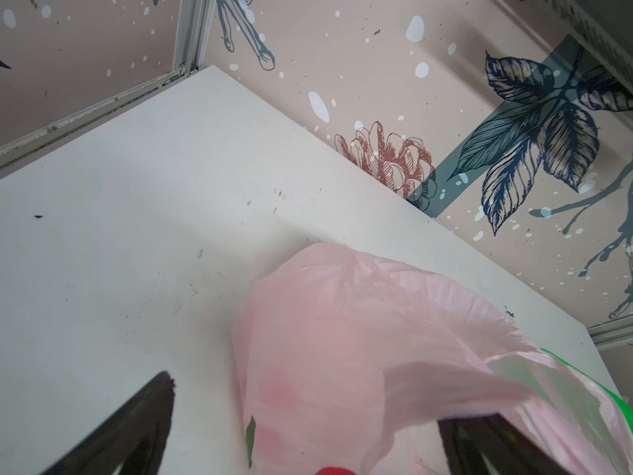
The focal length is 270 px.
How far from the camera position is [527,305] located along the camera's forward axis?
0.658 m

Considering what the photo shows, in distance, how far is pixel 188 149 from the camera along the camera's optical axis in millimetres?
376

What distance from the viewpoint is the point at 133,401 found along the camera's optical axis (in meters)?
0.076

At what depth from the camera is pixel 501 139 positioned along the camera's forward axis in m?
0.538

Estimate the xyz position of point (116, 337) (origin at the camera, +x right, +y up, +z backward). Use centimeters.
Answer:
(-17.3, -8.0, -22.3)

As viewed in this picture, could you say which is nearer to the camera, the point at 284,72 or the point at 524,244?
the point at 284,72

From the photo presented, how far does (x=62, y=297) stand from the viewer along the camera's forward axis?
21.7cm

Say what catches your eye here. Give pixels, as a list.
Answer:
- plastic bag (355,329)

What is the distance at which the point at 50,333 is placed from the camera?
0.663 feet

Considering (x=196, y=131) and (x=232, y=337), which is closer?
(x=232, y=337)

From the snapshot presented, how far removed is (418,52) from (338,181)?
249mm

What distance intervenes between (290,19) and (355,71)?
5.70 inches

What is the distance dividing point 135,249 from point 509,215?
2.381 ft

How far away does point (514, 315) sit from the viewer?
0.600 metres

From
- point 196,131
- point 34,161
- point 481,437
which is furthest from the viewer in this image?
point 196,131

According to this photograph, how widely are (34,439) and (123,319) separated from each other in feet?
0.279

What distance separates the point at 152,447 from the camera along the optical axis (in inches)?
3.19

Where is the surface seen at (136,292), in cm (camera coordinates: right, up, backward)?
(-17.3, -4.9, -24.8)
